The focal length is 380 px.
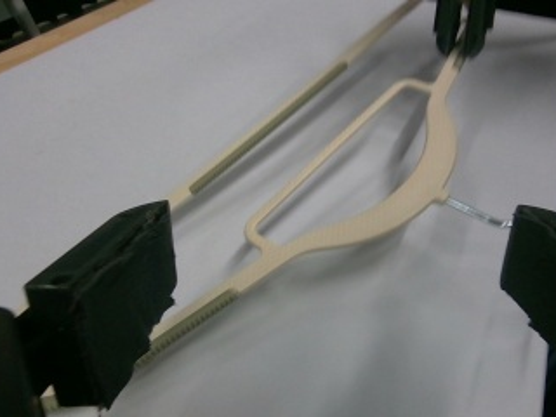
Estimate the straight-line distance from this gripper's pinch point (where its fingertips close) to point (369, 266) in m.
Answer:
0.107

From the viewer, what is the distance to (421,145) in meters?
0.283

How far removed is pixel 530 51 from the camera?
37.6cm

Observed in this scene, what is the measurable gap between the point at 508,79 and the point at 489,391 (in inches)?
11.85

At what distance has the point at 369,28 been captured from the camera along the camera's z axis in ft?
1.404

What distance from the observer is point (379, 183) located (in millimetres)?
256

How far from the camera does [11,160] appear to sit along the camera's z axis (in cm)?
29.5

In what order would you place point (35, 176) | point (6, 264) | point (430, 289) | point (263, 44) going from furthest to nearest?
point (263, 44), point (35, 176), point (6, 264), point (430, 289)

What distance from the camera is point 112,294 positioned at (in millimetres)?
71

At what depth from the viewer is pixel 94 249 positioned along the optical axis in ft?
0.246

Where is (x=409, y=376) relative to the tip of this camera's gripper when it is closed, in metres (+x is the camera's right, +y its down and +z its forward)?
(0.043, 0.069, 0.056)

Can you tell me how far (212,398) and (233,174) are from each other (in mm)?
149

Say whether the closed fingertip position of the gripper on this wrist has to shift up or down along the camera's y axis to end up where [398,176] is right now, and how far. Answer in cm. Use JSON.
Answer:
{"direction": "up", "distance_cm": 3.0}

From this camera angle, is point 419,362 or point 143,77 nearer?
point 419,362

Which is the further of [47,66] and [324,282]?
[47,66]

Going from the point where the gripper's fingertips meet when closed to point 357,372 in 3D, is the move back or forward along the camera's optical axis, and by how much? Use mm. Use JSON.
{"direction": "forward", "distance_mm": 59}

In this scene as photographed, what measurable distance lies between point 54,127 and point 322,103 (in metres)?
0.224

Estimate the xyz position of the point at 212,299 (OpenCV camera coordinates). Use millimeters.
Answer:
(-32, 46, 191)

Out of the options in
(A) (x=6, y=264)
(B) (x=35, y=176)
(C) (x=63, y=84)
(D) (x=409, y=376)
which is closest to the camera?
(D) (x=409, y=376)

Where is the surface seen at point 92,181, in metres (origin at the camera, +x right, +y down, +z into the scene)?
(-0.129, -0.019, 0.273)

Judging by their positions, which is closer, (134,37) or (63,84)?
(63,84)

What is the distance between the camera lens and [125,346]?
0.248ft

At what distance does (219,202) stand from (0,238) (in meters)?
0.134

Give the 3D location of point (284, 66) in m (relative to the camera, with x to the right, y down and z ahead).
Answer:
(0.006, -0.140, 0.375)

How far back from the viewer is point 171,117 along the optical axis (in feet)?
1.062

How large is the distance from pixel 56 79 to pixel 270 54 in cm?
21.1

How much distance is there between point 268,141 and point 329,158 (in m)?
0.051
